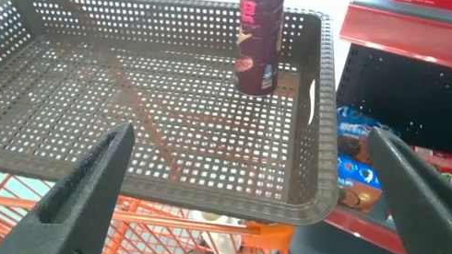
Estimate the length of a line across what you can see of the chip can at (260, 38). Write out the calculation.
Real size ≈ 4.8 cm
Endpoints: (238, 37), (278, 40)
Size in pixels = √((278 - 238)² + (40 - 37)²) = 40 px
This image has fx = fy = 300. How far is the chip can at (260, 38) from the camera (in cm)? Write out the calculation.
Depth = focal length · real size / size in pixels = 300 · 4.8 / 40 = 36.0 cm
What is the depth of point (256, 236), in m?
0.31
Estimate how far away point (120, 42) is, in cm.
53.0
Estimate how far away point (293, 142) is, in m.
0.37
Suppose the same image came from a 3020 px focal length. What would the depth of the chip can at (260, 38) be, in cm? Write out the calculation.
Depth = focal length · real size / size in pixels = 3020 · 4.8 / 40 = 362.4 cm
